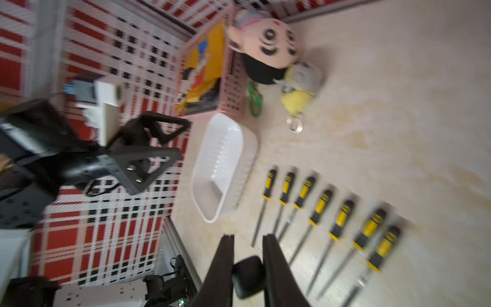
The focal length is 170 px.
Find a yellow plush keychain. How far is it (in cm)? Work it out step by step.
Position in the image: (300, 83)
Edges: (281, 89), (311, 101)
Size in the image = sqrt((311 - 281)**2 + (101 - 89)**2) = 32 px
Physical size ~ 5.6 cm
Depth = focal length * physical size / size in the image = 170 * 5.6 / 32 = 29.7 cm
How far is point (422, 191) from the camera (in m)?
0.21
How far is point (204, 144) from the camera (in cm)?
48.5
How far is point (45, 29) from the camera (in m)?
0.44
